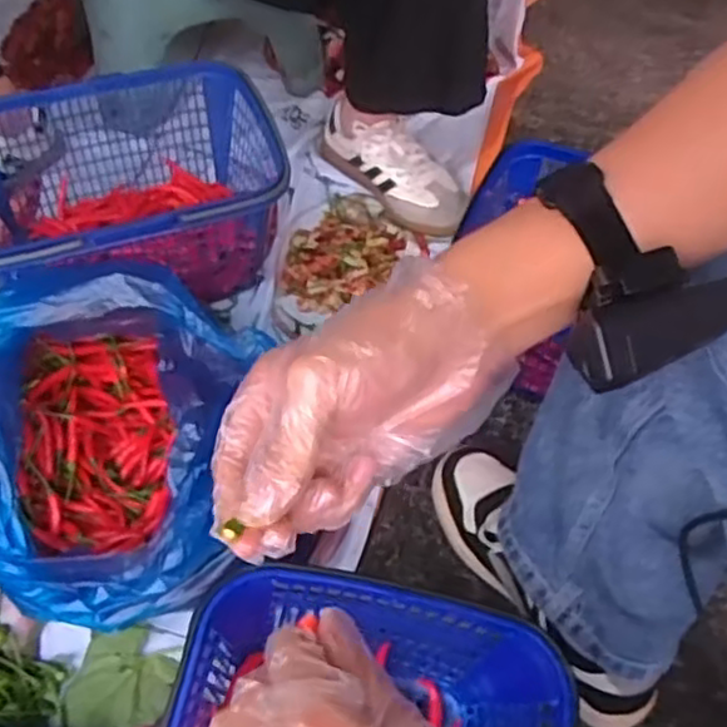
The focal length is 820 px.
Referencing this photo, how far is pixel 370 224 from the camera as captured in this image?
3.266 ft

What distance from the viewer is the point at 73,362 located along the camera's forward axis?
76.5cm

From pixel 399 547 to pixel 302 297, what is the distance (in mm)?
309

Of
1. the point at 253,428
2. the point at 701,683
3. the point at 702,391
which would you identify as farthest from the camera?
the point at 701,683

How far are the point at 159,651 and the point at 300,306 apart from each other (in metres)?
0.398

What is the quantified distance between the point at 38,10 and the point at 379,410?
1.054 m

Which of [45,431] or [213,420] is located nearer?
[213,420]

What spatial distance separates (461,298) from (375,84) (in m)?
0.590

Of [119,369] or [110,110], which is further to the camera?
[110,110]

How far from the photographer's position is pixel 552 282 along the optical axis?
1.165 feet

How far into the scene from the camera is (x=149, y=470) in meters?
0.762

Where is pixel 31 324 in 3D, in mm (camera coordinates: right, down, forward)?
(-290, -35, 708)

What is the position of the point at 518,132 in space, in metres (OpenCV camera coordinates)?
(0.207, -0.310, 1.115)

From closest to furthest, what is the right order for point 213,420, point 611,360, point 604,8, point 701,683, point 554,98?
point 611,360 → point 213,420 → point 701,683 → point 554,98 → point 604,8

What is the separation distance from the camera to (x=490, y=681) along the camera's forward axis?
22.56 inches

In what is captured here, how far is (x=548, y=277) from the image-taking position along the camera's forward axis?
0.355 m

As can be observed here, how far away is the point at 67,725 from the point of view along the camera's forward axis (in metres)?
0.650

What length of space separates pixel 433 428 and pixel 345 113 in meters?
0.693

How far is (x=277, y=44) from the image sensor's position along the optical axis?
3.545 feet

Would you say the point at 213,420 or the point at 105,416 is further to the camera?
the point at 105,416

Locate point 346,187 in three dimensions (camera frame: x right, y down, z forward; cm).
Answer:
(-2.1, -21.8, 102.0)

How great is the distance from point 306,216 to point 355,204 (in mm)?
63

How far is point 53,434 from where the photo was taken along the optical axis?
73.5 cm
